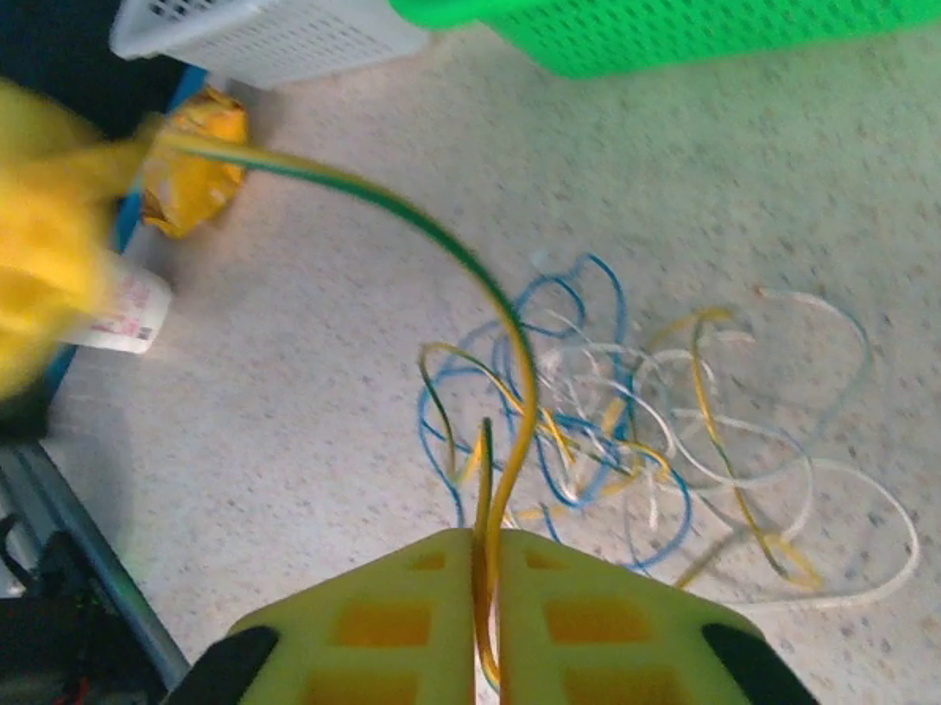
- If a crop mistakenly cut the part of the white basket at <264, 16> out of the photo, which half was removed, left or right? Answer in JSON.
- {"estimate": "left"}
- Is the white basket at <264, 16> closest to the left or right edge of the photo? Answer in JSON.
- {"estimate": "left"}
